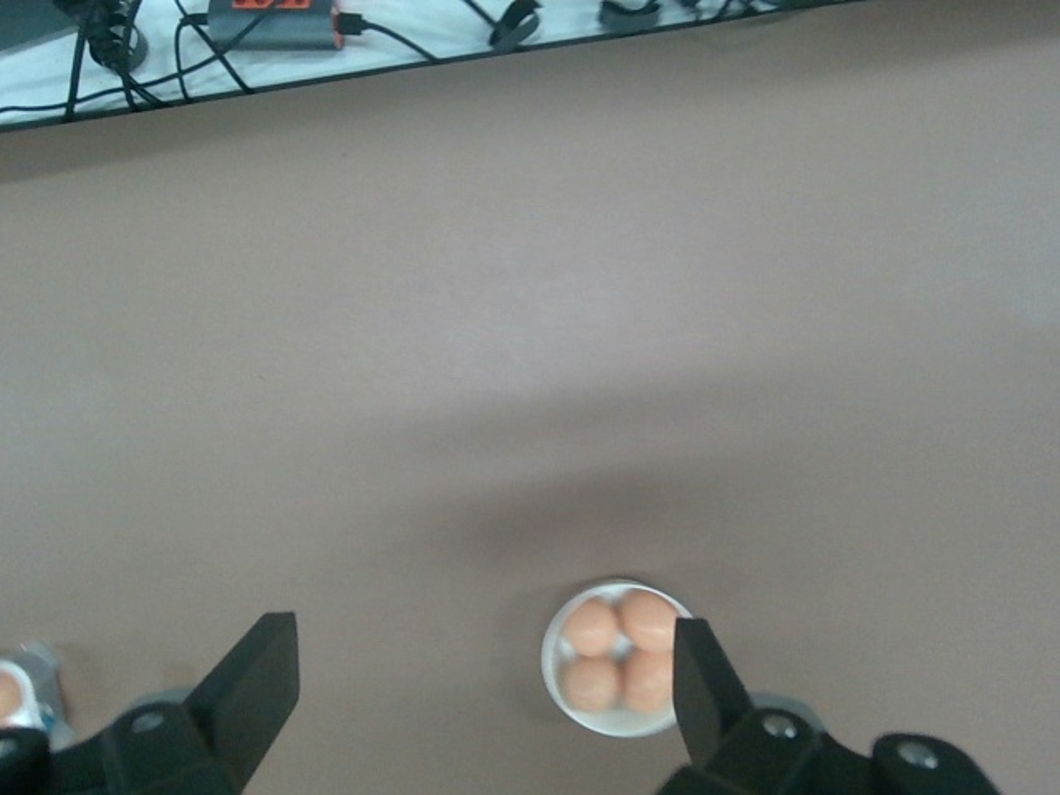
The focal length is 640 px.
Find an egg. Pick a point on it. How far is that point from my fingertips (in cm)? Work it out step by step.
Where the fingertips would meet: at (491, 633), depth ≈ 16.4 cm
Egg: at (590, 630), depth ≈ 47.4 cm
Ahead = object depth - fingertip depth = 47.4 - 16.4 = 31.0 cm
Right of the fingertips ≈ 5.3 cm
Down from the fingertips ≈ 11.1 cm
Distance = √(ahead² + right² + down²) = √(31.0² + 5.3² + 11.1²) = 33.4 cm
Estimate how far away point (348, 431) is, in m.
0.517
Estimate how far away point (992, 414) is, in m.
0.510
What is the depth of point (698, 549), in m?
0.520
